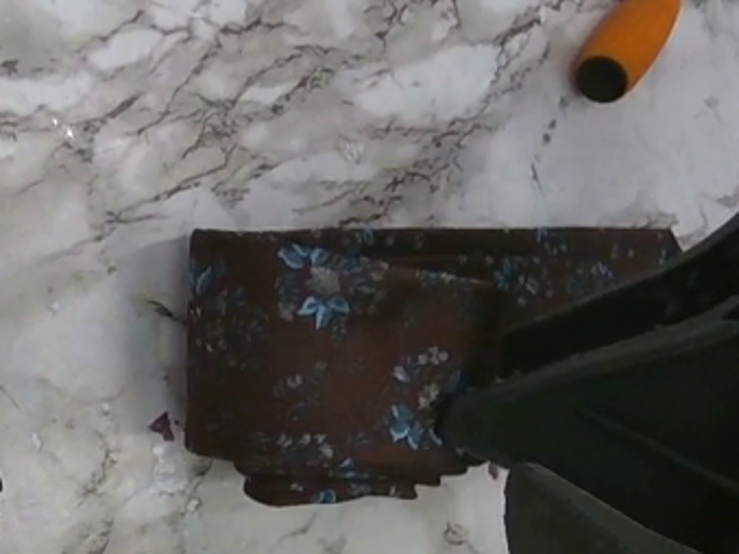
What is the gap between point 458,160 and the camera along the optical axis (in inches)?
13.22

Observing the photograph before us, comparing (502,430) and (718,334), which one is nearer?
(718,334)

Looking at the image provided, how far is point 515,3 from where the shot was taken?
0.360 m

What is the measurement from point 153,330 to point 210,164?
0.177ft

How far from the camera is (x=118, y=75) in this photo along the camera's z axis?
0.244 m

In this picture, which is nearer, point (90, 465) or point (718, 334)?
point (718, 334)

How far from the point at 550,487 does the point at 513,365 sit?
16.0 centimetres

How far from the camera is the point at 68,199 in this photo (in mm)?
232

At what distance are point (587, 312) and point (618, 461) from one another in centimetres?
7.1

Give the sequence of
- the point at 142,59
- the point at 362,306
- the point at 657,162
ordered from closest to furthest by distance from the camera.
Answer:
the point at 362,306 → the point at 142,59 → the point at 657,162

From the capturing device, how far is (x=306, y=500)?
0.244 m

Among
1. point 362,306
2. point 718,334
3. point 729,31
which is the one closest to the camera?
point 718,334

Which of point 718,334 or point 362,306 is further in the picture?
point 362,306

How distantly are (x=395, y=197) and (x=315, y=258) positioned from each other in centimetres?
9.8

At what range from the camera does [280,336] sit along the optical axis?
220 mm

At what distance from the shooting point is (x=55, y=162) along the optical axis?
0.755 feet

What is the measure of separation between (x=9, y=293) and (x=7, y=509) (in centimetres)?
5.8

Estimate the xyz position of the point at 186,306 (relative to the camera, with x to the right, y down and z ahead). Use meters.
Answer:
(-0.055, 0.009, 0.256)

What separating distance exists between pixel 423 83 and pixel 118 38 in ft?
0.396

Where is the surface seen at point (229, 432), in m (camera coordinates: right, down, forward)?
(-0.037, 0.042, 0.223)

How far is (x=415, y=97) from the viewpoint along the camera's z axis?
321mm

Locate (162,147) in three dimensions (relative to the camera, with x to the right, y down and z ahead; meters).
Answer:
(-0.061, -0.038, 0.252)

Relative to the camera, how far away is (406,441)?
0.231 meters
